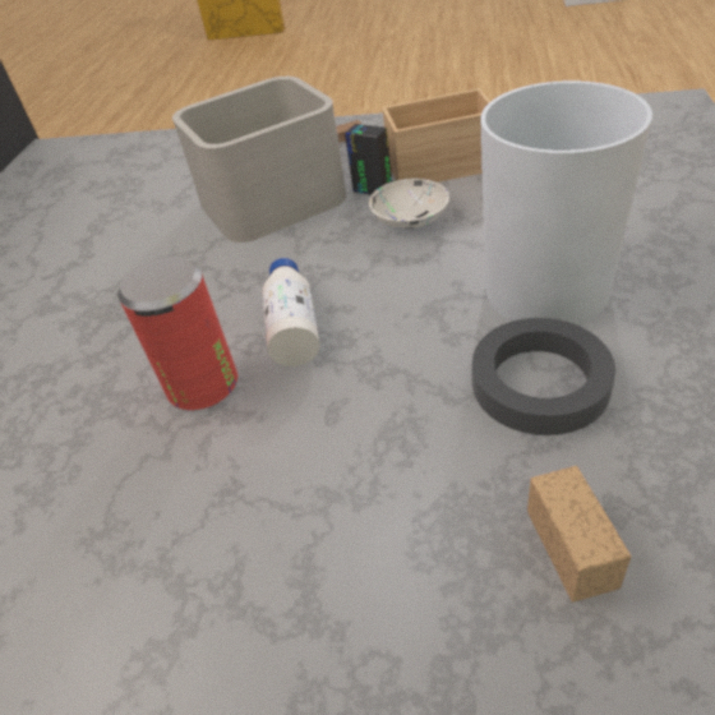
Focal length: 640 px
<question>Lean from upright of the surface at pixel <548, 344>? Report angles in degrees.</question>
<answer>0°</answer>
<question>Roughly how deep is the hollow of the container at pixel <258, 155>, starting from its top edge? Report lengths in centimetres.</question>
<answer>11 cm</answer>
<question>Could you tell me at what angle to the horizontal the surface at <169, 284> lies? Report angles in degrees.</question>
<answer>0°</answer>
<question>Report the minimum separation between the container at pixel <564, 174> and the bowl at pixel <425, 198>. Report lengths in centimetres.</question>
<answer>9 cm</answer>
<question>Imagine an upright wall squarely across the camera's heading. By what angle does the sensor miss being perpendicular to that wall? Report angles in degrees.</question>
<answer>47°</answer>
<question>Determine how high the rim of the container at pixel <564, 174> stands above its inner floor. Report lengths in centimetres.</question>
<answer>17 cm</answer>
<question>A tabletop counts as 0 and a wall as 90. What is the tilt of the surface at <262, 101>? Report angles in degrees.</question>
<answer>90°</answer>
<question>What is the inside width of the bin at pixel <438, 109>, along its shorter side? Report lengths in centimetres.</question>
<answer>7 cm</answer>
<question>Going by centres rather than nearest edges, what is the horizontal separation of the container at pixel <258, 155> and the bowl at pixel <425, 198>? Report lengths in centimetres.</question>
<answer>19 cm</answer>
